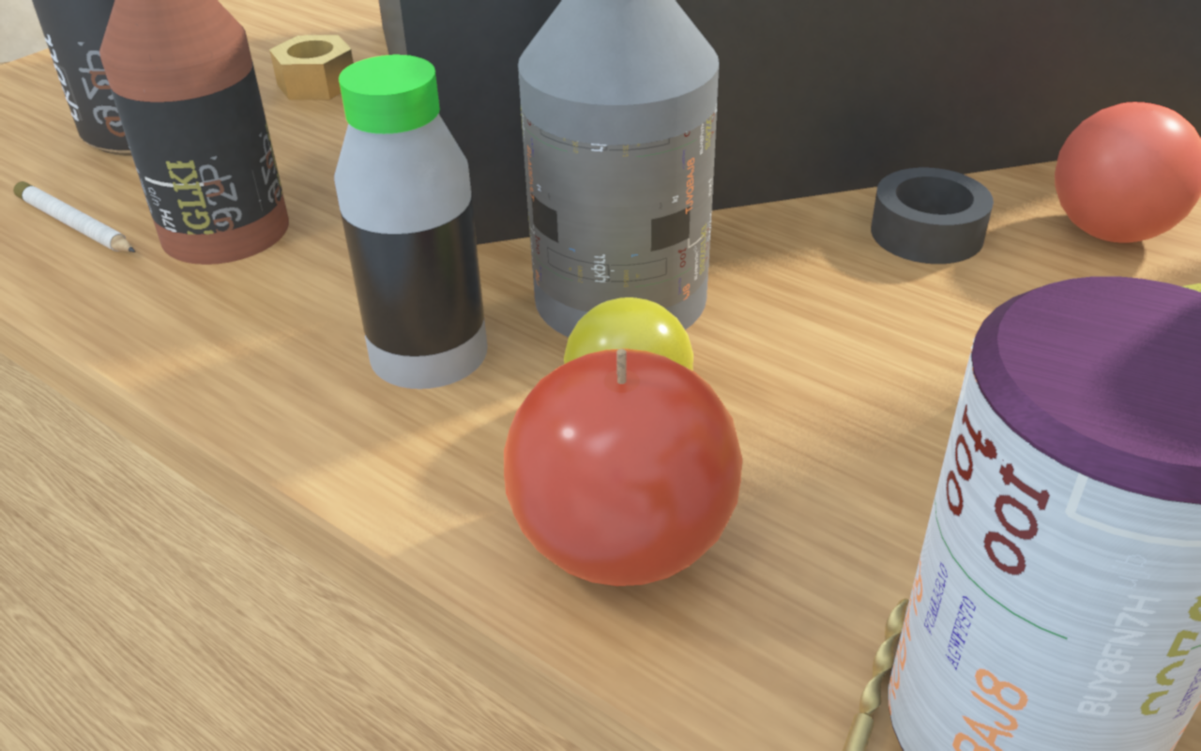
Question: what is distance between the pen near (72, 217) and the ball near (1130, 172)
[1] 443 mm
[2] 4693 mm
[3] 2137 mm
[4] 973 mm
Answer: [1]

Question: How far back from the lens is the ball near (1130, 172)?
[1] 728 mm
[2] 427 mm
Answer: [2]

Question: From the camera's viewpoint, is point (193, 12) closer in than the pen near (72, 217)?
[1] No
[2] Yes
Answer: [2]

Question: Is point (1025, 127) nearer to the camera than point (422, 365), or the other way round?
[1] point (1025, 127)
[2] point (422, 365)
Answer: [2]

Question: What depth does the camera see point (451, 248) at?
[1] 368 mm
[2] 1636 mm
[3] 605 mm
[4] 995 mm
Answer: [1]

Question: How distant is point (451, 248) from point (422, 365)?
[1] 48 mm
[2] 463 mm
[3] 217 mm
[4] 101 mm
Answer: [1]

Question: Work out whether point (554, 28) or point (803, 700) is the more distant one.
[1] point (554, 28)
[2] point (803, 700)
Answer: [1]

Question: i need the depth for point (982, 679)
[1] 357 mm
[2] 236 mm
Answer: [2]

